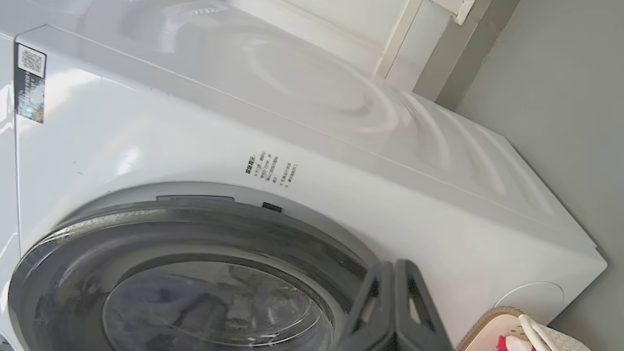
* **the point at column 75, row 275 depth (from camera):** 17.3 inches
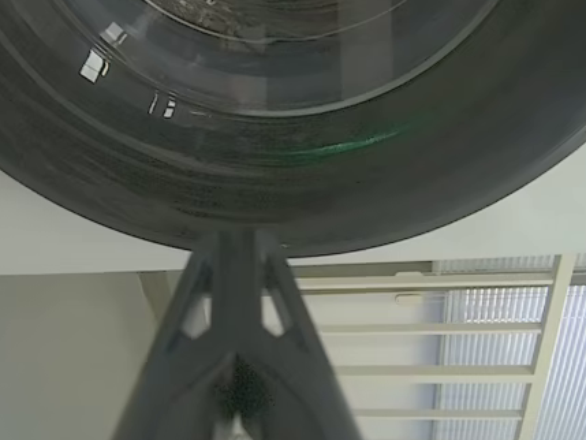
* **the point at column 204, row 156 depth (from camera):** 19.2 inches
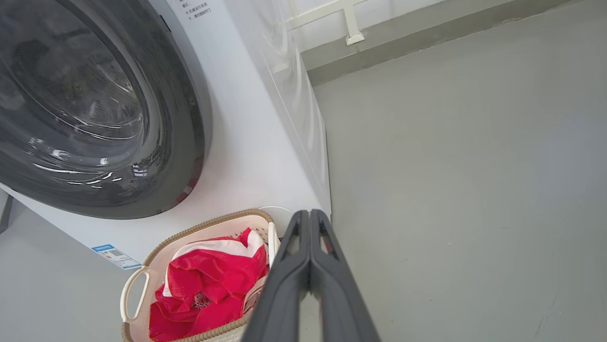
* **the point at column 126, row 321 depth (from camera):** 17.2 inches
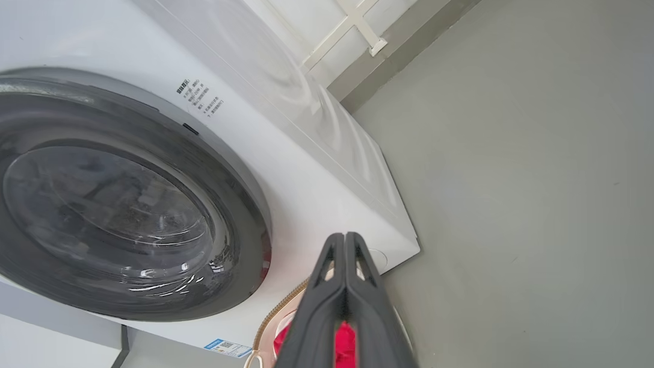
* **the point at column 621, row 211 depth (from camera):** 15.0 inches
